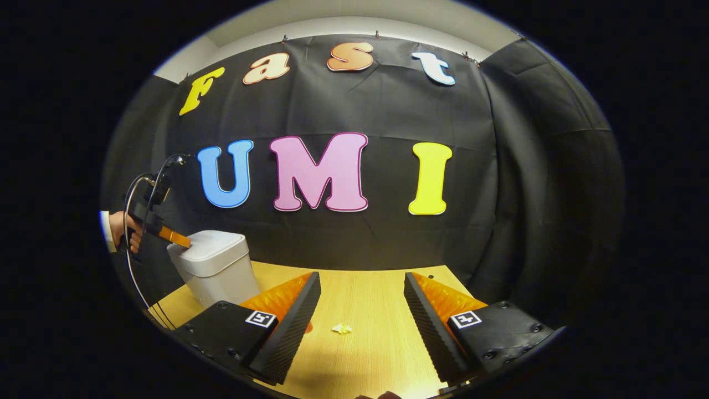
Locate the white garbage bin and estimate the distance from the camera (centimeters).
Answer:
(212, 271), 25.8 centimeters

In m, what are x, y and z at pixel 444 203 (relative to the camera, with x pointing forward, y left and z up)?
(0.620, -0.343, 0.004)

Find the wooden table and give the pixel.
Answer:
(360,354)

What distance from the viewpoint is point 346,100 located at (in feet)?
1.734

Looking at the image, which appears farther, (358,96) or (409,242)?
(409,242)

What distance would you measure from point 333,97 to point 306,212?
48.7 cm

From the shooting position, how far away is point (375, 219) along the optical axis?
0.634 m

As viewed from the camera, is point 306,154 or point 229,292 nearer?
point 229,292

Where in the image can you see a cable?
(129,197)

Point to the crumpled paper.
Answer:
(342, 328)

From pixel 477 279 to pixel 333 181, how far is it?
0.860 meters

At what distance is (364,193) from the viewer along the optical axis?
61.1 centimetres

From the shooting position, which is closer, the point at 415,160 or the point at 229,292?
the point at 229,292

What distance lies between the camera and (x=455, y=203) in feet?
2.040

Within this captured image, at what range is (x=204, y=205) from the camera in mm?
529

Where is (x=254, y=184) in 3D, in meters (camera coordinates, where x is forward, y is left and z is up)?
(0.605, 0.388, 0.084)

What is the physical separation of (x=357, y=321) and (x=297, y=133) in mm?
690

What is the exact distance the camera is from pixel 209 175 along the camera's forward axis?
0.531m

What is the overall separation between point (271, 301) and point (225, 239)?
0.402m

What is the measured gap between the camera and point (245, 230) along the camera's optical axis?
2.107ft

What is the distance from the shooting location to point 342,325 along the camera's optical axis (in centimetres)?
35.1
